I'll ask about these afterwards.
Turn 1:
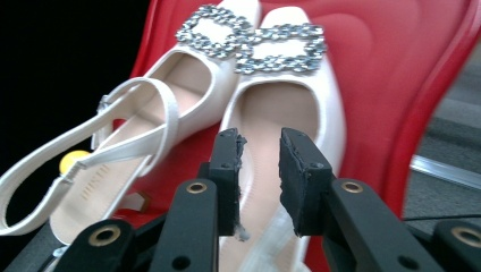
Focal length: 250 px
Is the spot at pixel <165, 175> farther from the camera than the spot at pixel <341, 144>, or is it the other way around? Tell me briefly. The spot at pixel <165, 175> is deeper.
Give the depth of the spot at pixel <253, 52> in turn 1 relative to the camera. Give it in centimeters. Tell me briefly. Roughly 17.8 centimetres from the viewpoint.
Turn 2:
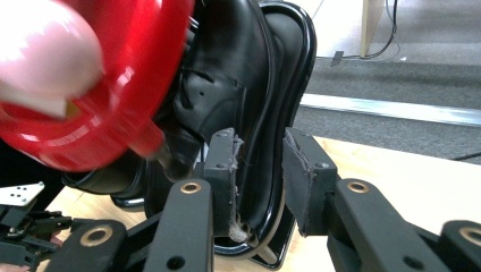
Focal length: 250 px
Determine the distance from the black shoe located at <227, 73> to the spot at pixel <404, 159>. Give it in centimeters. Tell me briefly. They're about 30.0 centimetres apart.
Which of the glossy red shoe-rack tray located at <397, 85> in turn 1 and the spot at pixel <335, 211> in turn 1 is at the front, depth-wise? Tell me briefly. The spot at pixel <335, 211> in turn 1, I think.
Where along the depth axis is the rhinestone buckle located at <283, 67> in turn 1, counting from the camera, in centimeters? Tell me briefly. Estimated at 16.8 centimetres.
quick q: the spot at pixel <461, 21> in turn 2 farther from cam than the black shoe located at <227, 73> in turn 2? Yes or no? Yes.
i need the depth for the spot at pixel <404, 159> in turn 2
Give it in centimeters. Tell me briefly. Roughly 36.1 centimetres from the viewpoint.
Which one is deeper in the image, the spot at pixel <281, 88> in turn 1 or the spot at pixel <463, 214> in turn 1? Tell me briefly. The spot at pixel <463, 214> in turn 1, I'd say.
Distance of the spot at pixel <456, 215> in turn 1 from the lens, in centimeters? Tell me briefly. Estimated at 103.7 centimetres.
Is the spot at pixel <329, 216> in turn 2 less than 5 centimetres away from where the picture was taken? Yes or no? No.
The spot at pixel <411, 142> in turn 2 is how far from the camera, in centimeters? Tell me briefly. Maybe 105.1 centimetres.
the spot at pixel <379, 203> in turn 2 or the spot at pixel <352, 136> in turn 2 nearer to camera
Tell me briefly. The spot at pixel <379, 203> in turn 2.
